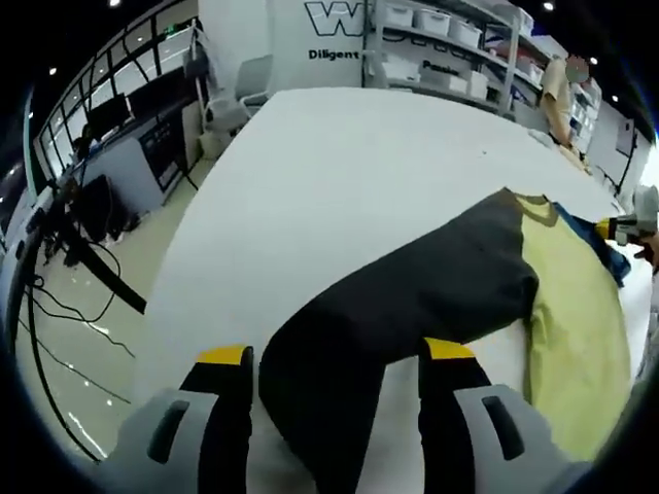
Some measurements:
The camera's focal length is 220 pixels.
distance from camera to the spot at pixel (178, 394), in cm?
5.0

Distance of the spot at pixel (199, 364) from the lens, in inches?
2.9

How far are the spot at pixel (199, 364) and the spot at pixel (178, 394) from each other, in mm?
25

